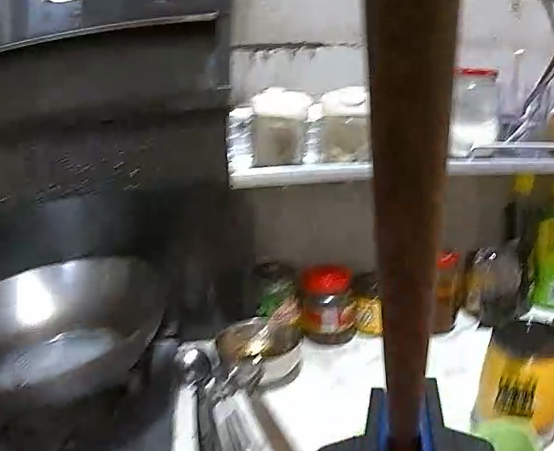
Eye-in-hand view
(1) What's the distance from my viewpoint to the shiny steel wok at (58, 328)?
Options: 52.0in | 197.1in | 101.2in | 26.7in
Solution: 26.7in
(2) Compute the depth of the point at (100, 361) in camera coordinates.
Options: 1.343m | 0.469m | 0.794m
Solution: 0.469m
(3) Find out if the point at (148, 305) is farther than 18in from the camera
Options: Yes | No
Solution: Yes
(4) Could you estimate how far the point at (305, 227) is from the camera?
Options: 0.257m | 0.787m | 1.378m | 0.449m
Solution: 0.787m
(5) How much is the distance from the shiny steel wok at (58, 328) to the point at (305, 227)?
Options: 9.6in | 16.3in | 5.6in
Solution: 16.3in
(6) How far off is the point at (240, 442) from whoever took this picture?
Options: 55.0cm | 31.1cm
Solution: 55.0cm
